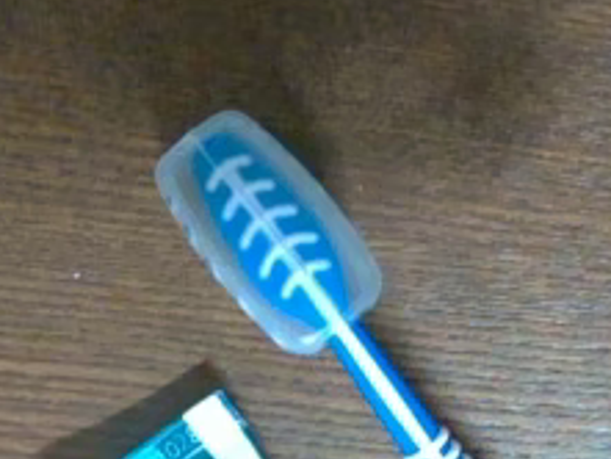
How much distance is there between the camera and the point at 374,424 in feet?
0.504

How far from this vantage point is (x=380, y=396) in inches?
5.30

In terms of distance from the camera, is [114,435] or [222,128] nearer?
[222,128]

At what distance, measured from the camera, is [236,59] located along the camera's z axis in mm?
149

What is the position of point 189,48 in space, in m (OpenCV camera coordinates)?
(-0.018, -0.029, 0.148)

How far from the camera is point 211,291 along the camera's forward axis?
0.152 meters

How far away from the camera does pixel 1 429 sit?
0.154 meters

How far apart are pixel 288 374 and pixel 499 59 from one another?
0.064 m

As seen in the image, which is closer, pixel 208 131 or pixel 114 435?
pixel 208 131

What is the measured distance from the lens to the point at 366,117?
149 millimetres

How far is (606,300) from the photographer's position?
151 mm

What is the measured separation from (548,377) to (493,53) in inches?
2.21

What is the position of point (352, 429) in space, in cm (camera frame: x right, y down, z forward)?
(0.8, 3.5, 15.4)

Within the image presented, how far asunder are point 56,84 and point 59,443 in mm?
59

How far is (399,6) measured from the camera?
0.148 meters

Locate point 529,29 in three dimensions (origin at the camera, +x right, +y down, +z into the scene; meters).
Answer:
(0.037, -0.033, 0.148)

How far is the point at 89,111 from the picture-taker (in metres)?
0.149

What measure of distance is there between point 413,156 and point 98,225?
2.09 inches

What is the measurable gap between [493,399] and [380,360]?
0.099 ft
